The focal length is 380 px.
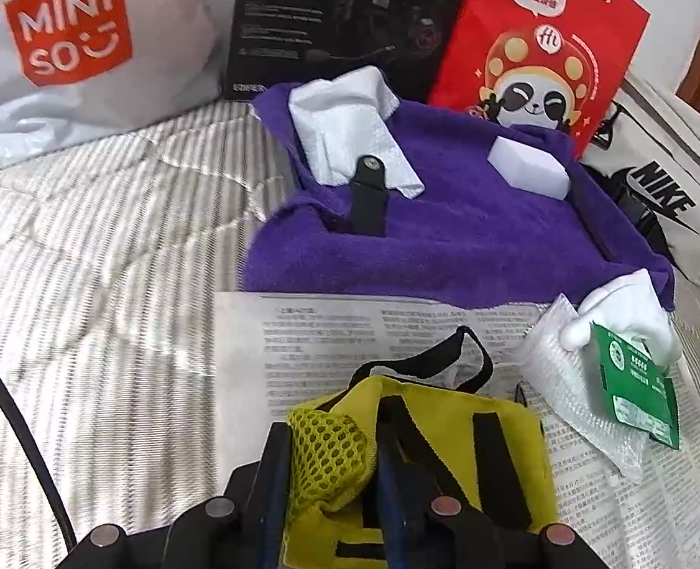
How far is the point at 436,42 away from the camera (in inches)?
12.76

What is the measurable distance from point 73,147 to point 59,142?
0.014 meters

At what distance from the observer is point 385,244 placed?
17.1 centimetres

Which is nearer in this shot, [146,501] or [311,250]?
[146,501]

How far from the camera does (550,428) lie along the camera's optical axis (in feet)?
0.538

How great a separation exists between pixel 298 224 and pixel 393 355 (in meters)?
0.073

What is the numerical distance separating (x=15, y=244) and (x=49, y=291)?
0.060 m

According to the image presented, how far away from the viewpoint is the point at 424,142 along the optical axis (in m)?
0.339

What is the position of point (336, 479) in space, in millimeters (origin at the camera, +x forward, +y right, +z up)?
(93, -3, -52)

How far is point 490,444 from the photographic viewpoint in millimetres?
125

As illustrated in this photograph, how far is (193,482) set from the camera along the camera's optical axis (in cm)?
11.6

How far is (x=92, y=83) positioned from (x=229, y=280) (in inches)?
7.88

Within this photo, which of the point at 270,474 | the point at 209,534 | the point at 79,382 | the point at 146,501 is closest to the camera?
the point at 209,534

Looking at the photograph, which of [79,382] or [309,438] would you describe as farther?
[79,382]

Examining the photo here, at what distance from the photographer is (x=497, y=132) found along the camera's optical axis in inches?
13.98

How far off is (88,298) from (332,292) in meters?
0.124

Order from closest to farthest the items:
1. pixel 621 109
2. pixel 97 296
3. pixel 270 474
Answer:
pixel 270 474 < pixel 97 296 < pixel 621 109

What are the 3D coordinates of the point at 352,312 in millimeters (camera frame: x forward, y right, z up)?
(182, 1, -13)

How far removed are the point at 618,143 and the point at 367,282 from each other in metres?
0.444

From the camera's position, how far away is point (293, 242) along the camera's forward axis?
0.164 m

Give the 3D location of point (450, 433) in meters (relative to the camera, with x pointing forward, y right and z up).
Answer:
(0.128, 0.037, -0.053)

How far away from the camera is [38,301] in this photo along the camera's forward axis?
5.86 inches

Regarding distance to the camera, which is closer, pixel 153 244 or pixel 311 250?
pixel 311 250
